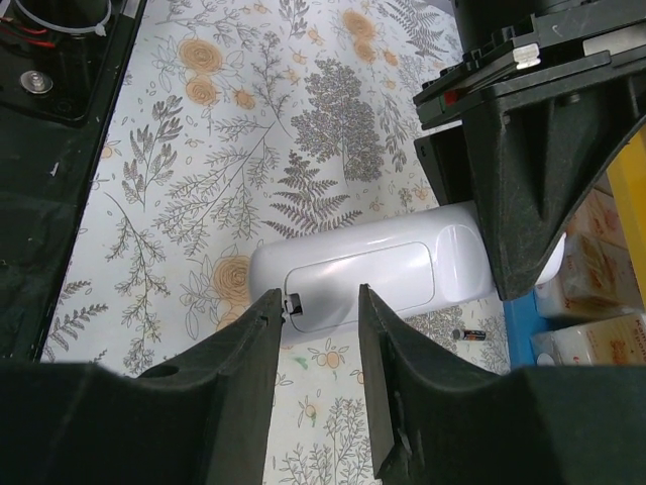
distant one of pixel column 173, row 299, pixel column 242, row 421	pixel column 173, row 299
shallower of pixel column 560, row 132 and pixel column 389, row 85	pixel column 560, row 132
range pixel column 577, row 92 to pixel column 560, row 132	1.5 centimetres
camera-to-pixel column 279, row 257 distance	15.9 centimetres
pixel column 173, row 299 distance from pixel column 191, row 331	2.6 centimetres
nearest to cam (pixel column 577, row 92|pixel column 191, row 331)	pixel column 577, row 92
